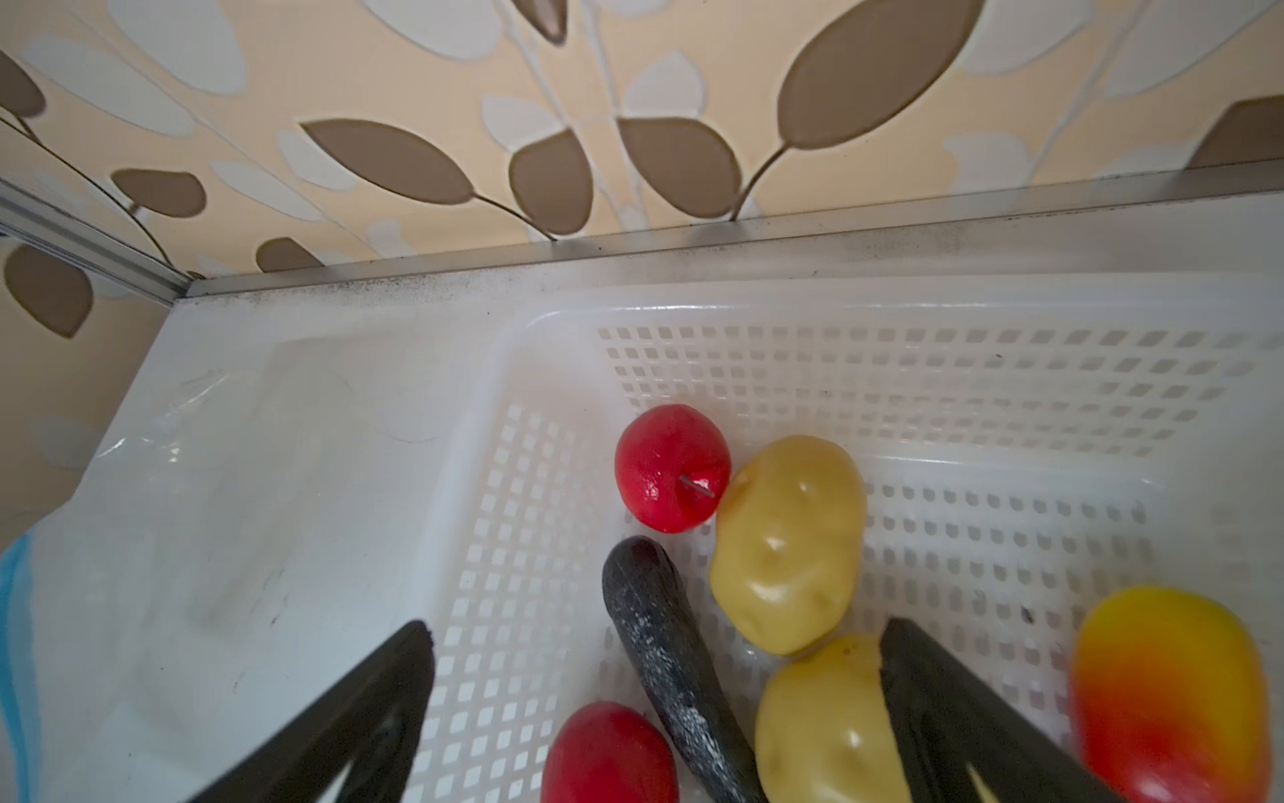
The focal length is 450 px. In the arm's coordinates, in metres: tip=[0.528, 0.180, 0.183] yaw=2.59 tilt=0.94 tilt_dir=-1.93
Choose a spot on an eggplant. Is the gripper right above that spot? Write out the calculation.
Eggplant: at (667, 653)
Going straight down, the gripper lands at: (735, 629)
Gap right in the picture ≈ -0.028 m
Gap up in the picture ≈ -0.008 m
Picture right, in the arm's axes = (cos(yaw), sin(yaw)) = (cos(2.59), sin(2.59)) = (-0.852, 0.524)
Picture up, in the arm's axes = (-sin(yaw), cos(yaw)) = (-0.524, -0.852)
Move = gap right × picture right + gap up × picture up = -0.028 × (-0.852, 0.524) + (-0.008) × (-0.524, -0.852) = (0.028, -0.008) m
New position = tip + move = (0.528, 0.180) + (0.028, -0.008) = (0.556, 0.172) m
Distance to move = √(0.028² + (-0.008)²) = 0.029 m
Lined up (within 0.02 m)? 0.029 ≥ 0.02, so no
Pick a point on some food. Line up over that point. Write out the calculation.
Food: at (784, 543)
Going straight down, the gripper lands at: (735, 629)
Gap right in the picture ≈ 0.029 m
Gap up in the picture ≈ 0.032 m
Picture right, in the arm's axes = (cos(yaw), sin(yaw)) = (cos(2.59), sin(2.59)) = (-0.852, 0.524)
Picture up, in the arm's axes = (-sin(yaw), cos(yaw)) = (-0.524, -0.852)
Move = gap right × picture right + gap up × picture up = 0.029 × (-0.852, 0.524) + 0.032 × (-0.524, -0.852) = (-0.041, -0.012) m
New position = tip + move = (0.528, 0.180) + (-0.041, -0.012) = (0.487, 0.168) m
Distance to move = √((-0.041)² + (-0.012)²) = 0.043 m
Already lined up (within 0.02 m)? 0.043 ≥ 0.02, so no
